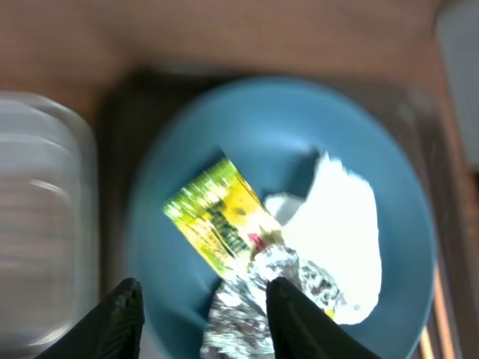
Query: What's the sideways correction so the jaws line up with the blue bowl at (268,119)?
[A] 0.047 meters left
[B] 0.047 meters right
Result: B
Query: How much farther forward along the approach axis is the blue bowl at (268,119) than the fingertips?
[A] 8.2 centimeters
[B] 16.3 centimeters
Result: B
